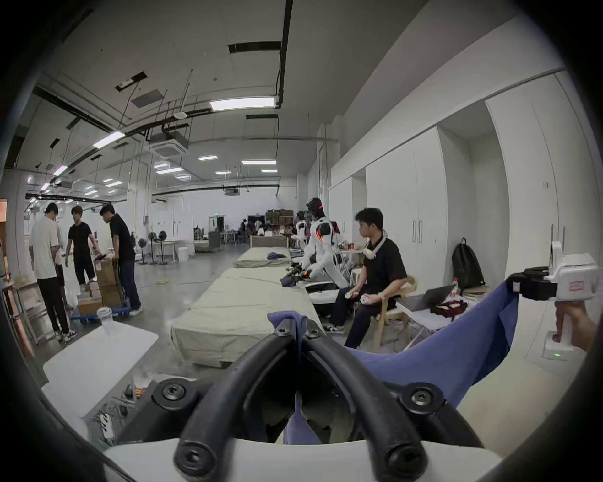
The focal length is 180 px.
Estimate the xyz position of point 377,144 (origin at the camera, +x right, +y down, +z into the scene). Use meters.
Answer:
(1.284, -1.654, 2.565)

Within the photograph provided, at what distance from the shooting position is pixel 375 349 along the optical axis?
4.244ft

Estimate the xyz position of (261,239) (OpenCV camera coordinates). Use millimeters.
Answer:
(-1203, -73, 5318)

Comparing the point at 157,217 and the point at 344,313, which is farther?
the point at 157,217

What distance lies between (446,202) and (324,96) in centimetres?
512.9

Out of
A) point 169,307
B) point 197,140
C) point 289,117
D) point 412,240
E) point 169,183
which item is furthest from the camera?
point 169,183

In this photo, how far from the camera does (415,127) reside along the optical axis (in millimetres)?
1591

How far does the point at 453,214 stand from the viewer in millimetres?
1368

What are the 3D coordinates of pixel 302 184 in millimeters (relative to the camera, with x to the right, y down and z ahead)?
(47, -2562, 7619)

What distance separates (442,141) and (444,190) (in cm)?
54.2

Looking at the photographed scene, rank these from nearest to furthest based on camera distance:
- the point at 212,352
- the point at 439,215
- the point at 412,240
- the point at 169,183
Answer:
the point at 212,352
the point at 439,215
the point at 412,240
the point at 169,183

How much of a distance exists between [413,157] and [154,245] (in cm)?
760.4

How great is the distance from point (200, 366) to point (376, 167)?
350.1 centimetres

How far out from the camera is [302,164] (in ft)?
25.013

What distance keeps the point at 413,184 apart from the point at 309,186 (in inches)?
248.13

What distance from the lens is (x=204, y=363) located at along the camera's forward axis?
101.5 centimetres

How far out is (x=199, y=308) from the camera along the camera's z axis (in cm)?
135.0

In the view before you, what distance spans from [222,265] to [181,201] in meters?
4.112

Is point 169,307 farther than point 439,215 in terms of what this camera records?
Yes

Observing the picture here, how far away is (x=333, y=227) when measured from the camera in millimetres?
2119

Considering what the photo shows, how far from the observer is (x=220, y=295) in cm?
170.4

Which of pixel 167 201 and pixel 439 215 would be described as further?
pixel 167 201

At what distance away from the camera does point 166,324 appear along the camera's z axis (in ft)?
5.557
